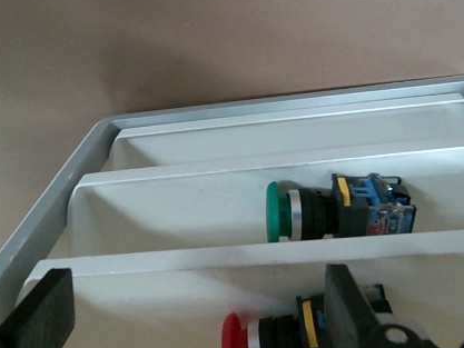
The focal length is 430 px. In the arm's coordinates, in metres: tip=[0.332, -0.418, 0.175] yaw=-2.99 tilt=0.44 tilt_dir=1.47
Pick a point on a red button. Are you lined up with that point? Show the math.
Red button: at (284, 338)
Where the gripper would land: (238, 78)
Gap right in the image ~ 0.034 m
Gap up in the image ~ -0.038 m
Image right, in the arm's axes = (cos(yaw), sin(yaw)) = (cos(-2.99), sin(-2.99)) = (-0.989, -0.151)
Image up, in the arm's axes = (-sin(yaw), cos(yaw)) = (0.151, -0.989)
Move = gap right * image right + gap up * image up = 0.034 * (-0.989, -0.151) + (-0.038) * (0.151, -0.989) = (-0.039, 0.032) m
Goal = tip + move = (0.332, -0.418) + (-0.039, 0.032) = (0.293, -0.386) m
Distance to move = sqrt((-0.039)**2 + 0.032**2) = 0.050 m
Lined up (within 0.02 m)? 0.050 >= 0.02, so no
